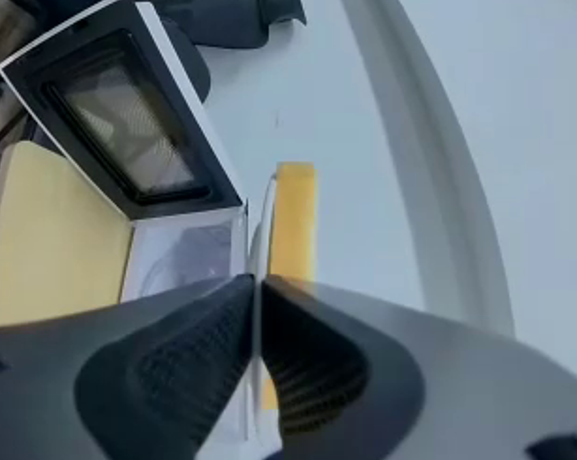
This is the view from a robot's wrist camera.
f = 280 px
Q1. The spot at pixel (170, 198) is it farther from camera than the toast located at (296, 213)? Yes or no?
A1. yes

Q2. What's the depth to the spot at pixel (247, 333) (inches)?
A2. Around 4.5in.

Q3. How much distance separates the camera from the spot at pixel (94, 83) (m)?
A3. It's 0.276m away.

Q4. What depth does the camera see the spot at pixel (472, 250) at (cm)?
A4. Its depth is about 76.6cm.

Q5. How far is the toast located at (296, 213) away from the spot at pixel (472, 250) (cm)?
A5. The distance is about 81.4cm.

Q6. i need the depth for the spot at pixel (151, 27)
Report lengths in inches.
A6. The spot at pixel (151, 27) sits about 8.7in away.

